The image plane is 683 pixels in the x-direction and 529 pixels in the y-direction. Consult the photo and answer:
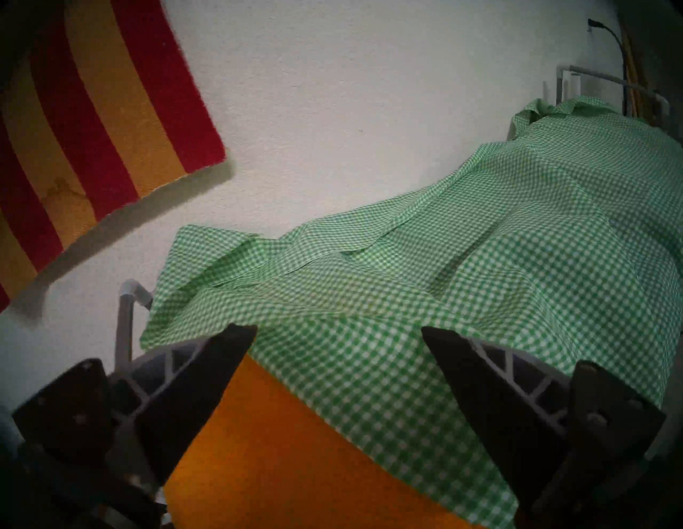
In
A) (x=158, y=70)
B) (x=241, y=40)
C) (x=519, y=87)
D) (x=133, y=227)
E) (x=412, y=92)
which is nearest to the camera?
(x=158, y=70)

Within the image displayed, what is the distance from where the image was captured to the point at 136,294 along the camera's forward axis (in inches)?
8.96

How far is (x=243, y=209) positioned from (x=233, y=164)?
0.174ft

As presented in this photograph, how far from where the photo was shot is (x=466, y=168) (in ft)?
1.216

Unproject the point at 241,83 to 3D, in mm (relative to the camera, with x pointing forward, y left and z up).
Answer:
(241, 100, 183)

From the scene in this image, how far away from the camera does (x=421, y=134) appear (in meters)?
0.380

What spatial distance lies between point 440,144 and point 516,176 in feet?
0.465

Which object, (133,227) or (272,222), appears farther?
(272,222)

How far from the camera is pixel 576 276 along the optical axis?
0.577 ft

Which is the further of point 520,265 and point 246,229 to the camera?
point 246,229

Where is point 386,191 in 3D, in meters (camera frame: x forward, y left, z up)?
(0.395, -0.072, 0.110)

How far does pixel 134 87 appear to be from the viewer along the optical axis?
19.0 cm

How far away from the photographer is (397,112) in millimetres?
343

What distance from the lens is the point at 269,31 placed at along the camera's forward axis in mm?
228

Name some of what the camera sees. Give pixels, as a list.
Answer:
- folded orange cloth (296, 462)
- green-and-white checked cloth (480, 259)

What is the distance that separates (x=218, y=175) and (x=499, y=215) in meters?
0.323

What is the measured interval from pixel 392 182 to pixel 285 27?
24.4 centimetres

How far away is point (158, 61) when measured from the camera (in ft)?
0.619
